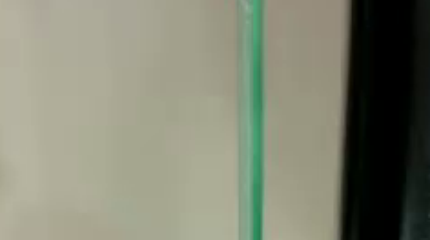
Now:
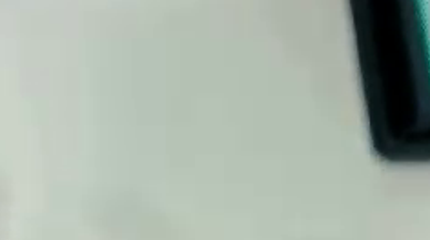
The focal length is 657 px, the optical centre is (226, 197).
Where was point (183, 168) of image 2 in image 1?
[160, 215]
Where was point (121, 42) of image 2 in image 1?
[124, 64]
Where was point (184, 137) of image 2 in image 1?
[167, 185]
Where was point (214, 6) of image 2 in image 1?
[219, 57]
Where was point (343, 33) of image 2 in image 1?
[344, 132]
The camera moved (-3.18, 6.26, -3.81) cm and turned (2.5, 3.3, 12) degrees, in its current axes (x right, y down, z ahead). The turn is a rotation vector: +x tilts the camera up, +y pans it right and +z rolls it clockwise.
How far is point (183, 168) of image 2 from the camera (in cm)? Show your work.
In image 1: (160, 215)
Lens distortion: small
Without the rotation = (160, 215) rotated by (-2.5, -3.3, -12) degrees = (130, 261)
Parallax in y = 261 - 168 = 93 px
Pixels from centre = 261 - 197 = 64 px
Depth = (focal length * move down - pixels from centre * move ahead) / parallax = (657 * 6.26 - 64 * (-3.81)) / 93 = (4112.82 - (-243.84)) / 93 = 4356.66 / 93 = 46.8 cm
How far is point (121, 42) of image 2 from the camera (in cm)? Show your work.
In image 1: (124, 64)
Lens distortion: too large to triangulate
Depth by eye ~ 47.8 cm
